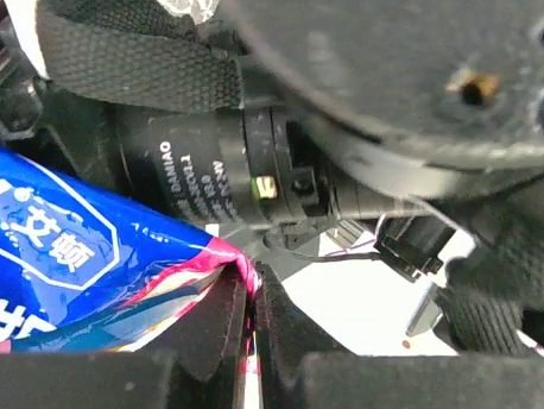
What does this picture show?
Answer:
A gripper is holding the edge of a blue and pink packet in front of black equipment, straps and cables on a white surface.
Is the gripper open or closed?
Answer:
Closed on the packet's edge.
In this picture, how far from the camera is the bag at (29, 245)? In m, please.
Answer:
~0.102m.
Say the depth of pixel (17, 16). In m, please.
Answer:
~0.096m.
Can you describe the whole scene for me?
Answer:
A shiny blue packet with white Chinese characters and a pink edge is pinched between dark gripper jaws at the bottom of the view. Behind it are a black cylinder with white printed text, woven black straps and a large dark rounded object. Some cables and a small black device lie on a white surface in the background.
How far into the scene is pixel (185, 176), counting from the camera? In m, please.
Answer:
~0.116m.
